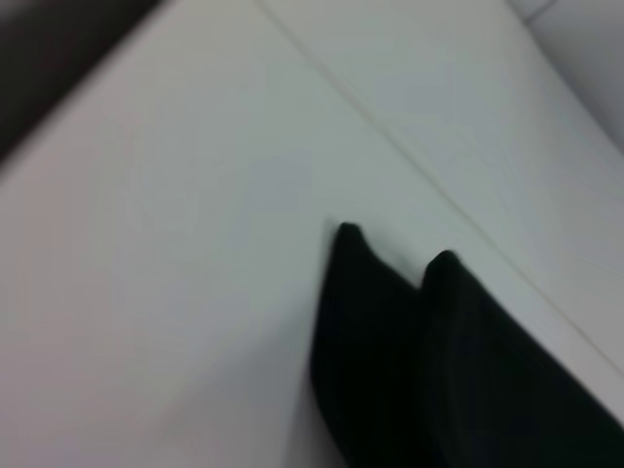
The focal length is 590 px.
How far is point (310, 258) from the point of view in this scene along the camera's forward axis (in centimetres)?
29.2

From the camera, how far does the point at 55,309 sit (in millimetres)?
187

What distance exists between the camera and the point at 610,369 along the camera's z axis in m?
0.499

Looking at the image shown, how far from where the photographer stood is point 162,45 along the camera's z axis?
28.5 cm

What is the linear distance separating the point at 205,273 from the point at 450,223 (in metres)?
0.230

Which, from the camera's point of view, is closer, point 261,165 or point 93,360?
point 93,360

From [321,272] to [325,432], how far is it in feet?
0.255

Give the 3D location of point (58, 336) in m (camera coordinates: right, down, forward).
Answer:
(-0.076, 0.031, 0.184)

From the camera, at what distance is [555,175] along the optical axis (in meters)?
0.639

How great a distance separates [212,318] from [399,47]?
0.346m

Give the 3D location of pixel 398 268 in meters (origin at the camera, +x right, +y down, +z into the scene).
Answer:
(0.053, 0.018, 0.340)

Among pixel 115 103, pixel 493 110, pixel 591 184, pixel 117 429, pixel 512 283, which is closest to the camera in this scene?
pixel 117 429

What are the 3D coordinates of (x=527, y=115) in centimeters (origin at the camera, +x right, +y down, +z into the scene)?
(25.0, -13.7, 67.4)

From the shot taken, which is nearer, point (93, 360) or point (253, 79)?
point (93, 360)

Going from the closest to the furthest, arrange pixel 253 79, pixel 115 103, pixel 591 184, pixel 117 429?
pixel 117 429 → pixel 115 103 → pixel 253 79 → pixel 591 184

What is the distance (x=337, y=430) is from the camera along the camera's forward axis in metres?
0.247

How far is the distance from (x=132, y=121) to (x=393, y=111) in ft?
0.760

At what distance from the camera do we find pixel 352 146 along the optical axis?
0.369 metres

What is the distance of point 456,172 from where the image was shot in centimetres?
46.3

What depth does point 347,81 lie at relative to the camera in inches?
15.88

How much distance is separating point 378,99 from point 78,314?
289mm

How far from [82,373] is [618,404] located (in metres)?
0.440

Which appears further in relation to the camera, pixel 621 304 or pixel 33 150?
pixel 621 304
